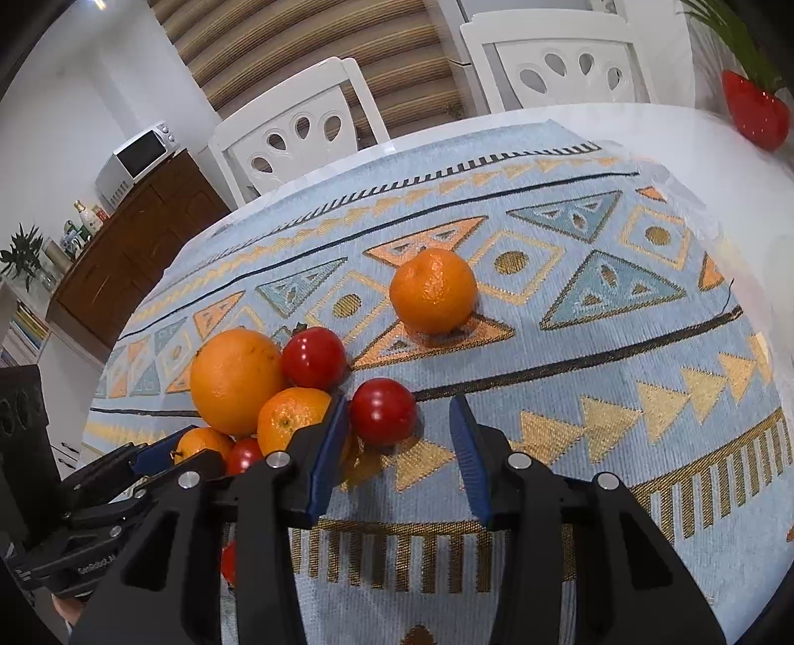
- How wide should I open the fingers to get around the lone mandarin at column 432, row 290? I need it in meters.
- 0.041 m.
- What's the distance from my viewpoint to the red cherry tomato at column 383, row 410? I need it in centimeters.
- 11.7 cm.
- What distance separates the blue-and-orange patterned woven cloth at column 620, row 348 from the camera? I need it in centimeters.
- 11.1 cm.
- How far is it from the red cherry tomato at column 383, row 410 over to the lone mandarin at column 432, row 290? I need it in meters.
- 0.056 m.
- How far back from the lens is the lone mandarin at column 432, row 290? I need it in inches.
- 5.3 in.
